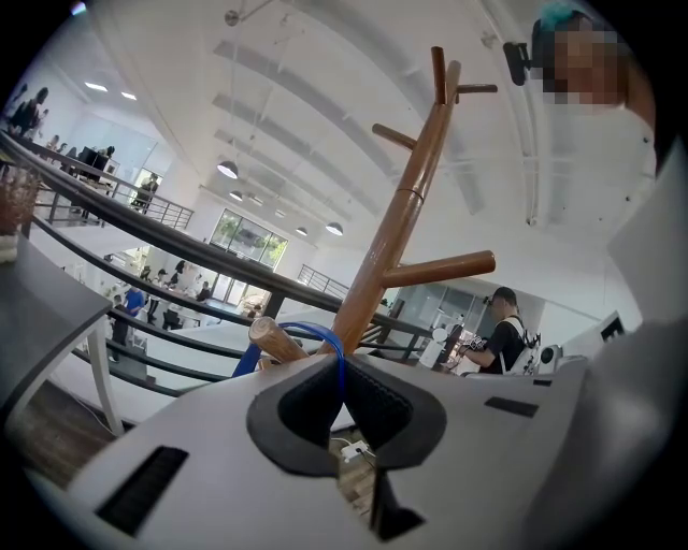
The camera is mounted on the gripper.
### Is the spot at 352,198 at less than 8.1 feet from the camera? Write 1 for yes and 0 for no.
0

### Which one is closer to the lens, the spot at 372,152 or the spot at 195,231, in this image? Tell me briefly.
I'd say the spot at 372,152.

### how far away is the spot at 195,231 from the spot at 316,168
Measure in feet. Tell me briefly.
It's about 16.7 feet.

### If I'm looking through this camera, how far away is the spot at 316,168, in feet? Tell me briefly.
It's about 12.8 feet away.

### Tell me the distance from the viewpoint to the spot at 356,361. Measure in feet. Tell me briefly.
Its depth is about 0.3 feet.

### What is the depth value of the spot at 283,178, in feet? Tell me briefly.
15.0 feet or so.

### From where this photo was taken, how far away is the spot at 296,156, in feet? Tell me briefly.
Somewhere near 11.9 feet.

